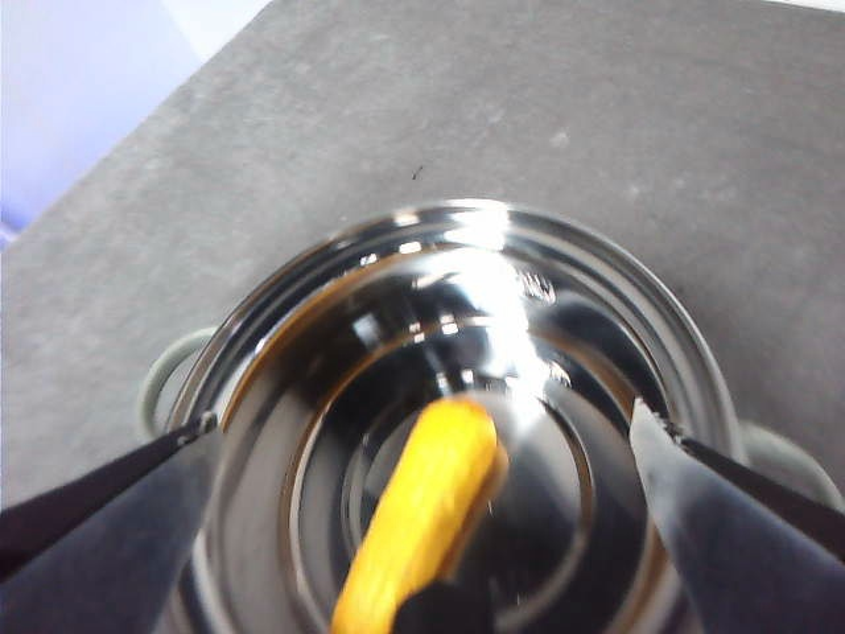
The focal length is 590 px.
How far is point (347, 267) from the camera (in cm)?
30.1
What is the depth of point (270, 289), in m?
0.294
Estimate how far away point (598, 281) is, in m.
0.264
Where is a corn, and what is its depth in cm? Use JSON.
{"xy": [424, 510], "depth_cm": 27.5}
